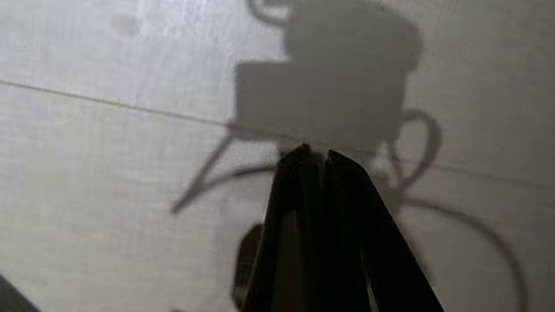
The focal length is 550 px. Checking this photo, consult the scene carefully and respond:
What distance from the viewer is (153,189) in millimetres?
441

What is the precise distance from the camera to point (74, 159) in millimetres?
430

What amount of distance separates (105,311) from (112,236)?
0.237 feet

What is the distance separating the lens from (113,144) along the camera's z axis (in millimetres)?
428

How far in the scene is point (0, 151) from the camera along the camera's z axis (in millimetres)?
425

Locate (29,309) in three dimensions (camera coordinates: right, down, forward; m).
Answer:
(-0.213, 0.132, 0.465)

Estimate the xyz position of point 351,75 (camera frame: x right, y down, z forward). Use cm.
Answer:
(5.5, -6.0, 42.3)

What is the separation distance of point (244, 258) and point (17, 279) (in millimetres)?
190

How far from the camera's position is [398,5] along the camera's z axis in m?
0.410

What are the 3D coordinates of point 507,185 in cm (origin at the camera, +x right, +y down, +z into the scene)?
(19.1, 2.5, 45.7)

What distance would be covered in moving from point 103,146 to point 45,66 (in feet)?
0.233

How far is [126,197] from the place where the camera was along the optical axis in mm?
441

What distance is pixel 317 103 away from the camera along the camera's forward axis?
0.428 meters

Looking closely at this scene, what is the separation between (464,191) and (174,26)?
0.872ft

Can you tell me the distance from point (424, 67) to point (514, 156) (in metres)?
0.109

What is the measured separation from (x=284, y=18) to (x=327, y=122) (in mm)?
85

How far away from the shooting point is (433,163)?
1.470 feet

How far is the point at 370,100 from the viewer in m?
0.430
